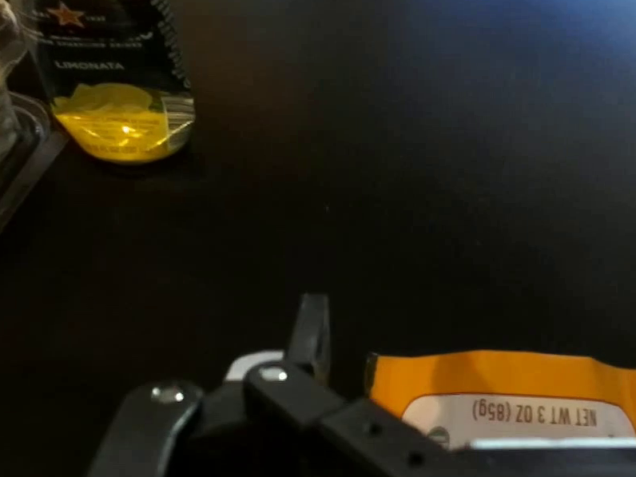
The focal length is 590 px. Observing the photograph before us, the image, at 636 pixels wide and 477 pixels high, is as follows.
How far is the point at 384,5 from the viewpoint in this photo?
1.340ft

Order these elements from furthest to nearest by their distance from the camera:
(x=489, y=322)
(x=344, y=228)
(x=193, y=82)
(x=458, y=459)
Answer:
1. (x=193, y=82)
2. (x=344, y=228)
3. (x=489, y=322)
4. (x=458, y=459)

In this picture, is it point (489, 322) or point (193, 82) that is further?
point (193, 82)

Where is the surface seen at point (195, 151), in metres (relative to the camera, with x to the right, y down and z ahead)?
(-0.068, -0.049, 0.338)

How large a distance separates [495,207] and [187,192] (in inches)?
6.64

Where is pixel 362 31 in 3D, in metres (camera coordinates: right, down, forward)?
(0.030, -0.139, 0.393)

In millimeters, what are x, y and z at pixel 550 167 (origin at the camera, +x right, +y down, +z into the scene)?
(137, -42, 334)

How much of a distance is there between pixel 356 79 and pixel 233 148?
0.303 ft

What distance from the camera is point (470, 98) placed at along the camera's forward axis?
14.30 inches

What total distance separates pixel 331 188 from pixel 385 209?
0.105ft

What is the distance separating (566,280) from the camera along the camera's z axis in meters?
0.29

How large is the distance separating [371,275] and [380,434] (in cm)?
20.9

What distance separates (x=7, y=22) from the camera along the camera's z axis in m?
0.28

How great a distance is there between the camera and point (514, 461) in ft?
0.29

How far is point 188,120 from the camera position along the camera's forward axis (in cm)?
31.0

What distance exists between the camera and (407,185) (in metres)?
0.33

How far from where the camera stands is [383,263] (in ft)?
0.99

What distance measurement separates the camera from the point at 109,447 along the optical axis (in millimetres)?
97

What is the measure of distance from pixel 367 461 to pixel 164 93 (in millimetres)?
242

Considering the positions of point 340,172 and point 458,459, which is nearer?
point 458,459

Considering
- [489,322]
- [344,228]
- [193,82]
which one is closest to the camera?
[489,322]

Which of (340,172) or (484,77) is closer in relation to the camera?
(340,172)

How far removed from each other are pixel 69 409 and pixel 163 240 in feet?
0.29
